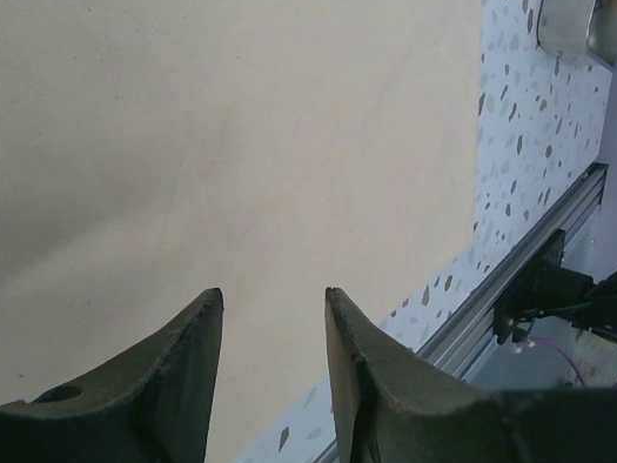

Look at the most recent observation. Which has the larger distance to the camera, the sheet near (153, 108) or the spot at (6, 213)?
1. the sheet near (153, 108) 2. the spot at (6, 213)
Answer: 1
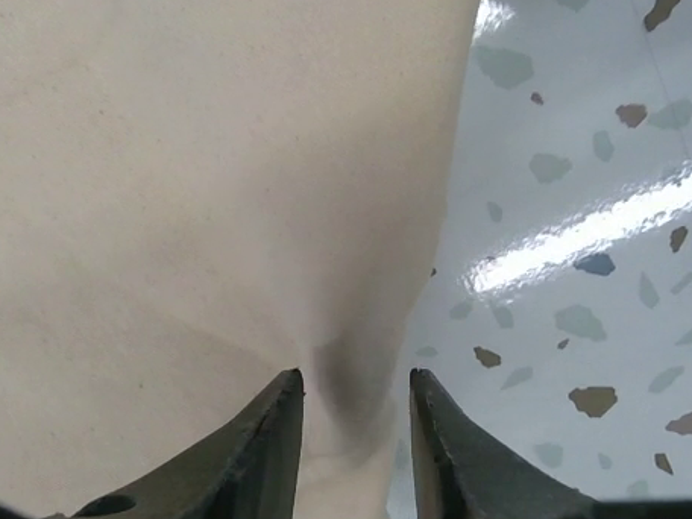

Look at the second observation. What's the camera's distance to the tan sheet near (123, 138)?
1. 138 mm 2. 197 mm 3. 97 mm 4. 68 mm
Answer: 2
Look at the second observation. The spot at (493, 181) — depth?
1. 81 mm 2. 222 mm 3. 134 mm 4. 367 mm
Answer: 2
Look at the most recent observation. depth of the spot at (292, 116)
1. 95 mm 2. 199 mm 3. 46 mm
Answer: 2
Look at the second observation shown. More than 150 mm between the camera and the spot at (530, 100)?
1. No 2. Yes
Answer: 2
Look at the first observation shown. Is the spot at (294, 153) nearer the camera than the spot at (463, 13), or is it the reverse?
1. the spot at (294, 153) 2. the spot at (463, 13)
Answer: 1
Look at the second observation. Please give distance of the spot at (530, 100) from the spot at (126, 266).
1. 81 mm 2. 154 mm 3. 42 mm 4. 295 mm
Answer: 2
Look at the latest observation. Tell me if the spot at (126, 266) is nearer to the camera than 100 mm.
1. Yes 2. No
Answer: 2
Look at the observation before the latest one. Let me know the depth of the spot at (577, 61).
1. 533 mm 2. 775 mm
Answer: 1
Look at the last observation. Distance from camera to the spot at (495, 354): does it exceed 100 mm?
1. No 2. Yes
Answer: 2
